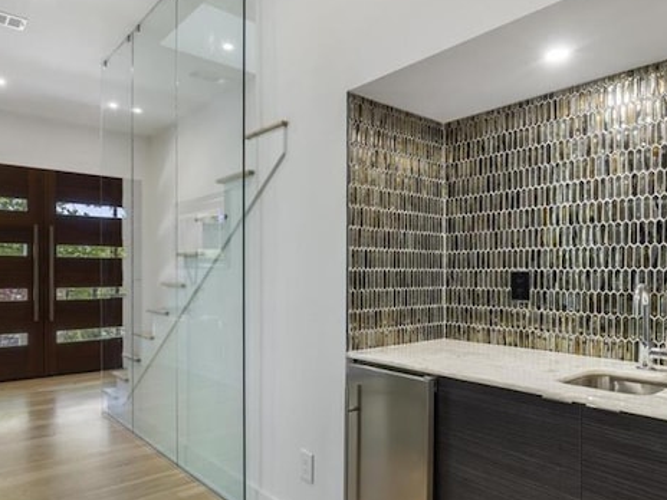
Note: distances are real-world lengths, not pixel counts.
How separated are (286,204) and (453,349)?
1054 mm

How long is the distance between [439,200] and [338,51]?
0.90 metres

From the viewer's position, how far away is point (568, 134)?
2.18 m

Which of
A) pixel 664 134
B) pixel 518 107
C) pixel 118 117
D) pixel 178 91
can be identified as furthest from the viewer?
pixel 118 117

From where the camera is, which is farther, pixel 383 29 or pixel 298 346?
pixel 298 346

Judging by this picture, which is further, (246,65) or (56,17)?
(56,17)

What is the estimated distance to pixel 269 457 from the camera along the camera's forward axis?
2.59 meters

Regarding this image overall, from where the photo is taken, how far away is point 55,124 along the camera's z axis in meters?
6.19

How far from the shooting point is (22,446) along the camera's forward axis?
359 cm

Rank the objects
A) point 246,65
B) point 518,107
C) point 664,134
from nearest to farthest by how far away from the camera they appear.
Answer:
point 664,134 → point 518,107 → point 246,65

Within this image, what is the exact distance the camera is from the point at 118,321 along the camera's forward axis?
4265 millimetres

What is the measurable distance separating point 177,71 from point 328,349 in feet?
7.48

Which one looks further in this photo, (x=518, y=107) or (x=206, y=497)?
(x=206, y=497)

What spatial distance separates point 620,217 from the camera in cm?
202

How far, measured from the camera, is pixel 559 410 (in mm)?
1495

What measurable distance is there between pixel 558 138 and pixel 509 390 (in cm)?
118

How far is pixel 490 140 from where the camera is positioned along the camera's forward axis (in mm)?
2470

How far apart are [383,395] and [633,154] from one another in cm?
135

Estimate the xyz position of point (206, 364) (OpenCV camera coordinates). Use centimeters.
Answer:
(-79, 71, 308)

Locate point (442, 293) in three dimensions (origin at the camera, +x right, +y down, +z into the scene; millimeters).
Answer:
(556, 226, 2613)

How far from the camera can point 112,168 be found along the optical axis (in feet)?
14.3

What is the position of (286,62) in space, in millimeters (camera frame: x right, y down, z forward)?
(-239, -947, 2547)

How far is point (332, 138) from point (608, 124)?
112cm
